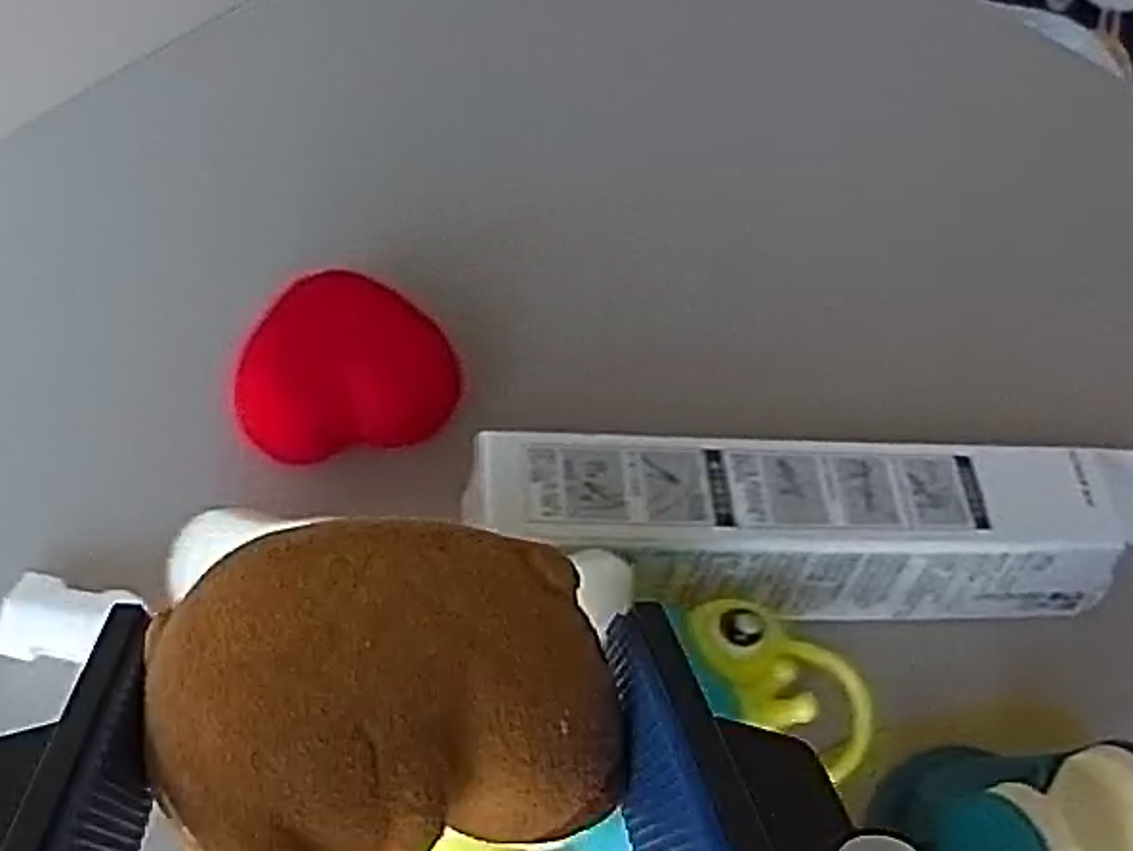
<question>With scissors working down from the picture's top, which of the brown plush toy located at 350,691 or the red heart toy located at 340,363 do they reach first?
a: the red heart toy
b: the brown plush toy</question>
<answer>a</answer>
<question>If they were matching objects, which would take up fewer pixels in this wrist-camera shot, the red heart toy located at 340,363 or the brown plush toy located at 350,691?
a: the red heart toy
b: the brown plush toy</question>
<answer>a</answer>
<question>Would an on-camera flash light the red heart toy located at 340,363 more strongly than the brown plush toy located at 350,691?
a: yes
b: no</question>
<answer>b</answer>
